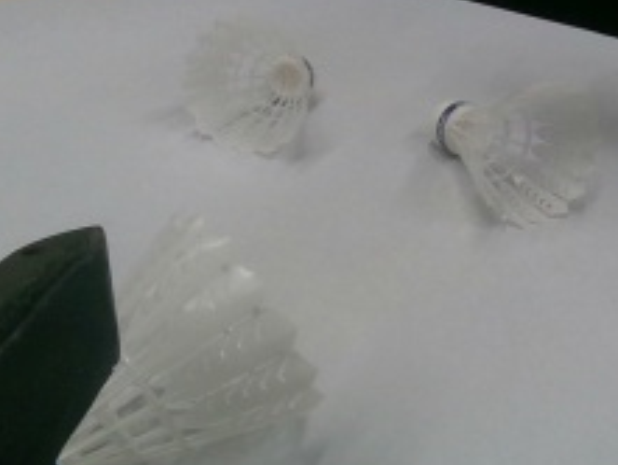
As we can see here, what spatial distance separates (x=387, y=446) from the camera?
0.17m

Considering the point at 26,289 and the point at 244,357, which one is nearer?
the point at 26,289

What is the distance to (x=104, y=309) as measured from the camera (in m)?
0.09

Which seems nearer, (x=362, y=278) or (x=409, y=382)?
(x=409, y=382)

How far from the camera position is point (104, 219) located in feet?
0.81

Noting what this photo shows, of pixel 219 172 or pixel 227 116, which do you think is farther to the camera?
pixel 227 116

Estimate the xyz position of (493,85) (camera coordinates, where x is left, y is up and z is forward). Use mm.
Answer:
(-122, 97, 392)

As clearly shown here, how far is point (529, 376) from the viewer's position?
19.5 cm

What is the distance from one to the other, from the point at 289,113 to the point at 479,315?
6.22 inches

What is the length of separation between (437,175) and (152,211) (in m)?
0.14

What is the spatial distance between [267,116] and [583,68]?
251 millimetres

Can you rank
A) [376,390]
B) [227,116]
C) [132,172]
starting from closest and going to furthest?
[376,390] < [132,172] < [227,116]

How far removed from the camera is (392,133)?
1.075 ft

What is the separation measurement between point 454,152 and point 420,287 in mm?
102

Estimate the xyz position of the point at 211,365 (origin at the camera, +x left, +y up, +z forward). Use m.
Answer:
(0.021, -0.029, 0.137)

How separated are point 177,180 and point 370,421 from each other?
14.4cm

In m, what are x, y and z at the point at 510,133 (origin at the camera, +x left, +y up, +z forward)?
(-0.088, 0.043, 0.258)

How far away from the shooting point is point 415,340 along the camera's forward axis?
205mm

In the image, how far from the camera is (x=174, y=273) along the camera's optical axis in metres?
0.14

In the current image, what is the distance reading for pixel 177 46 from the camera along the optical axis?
0.40m

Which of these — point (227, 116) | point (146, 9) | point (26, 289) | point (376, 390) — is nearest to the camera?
point (26, 289)

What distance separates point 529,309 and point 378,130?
14.3 centimetres

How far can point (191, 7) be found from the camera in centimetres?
46.3
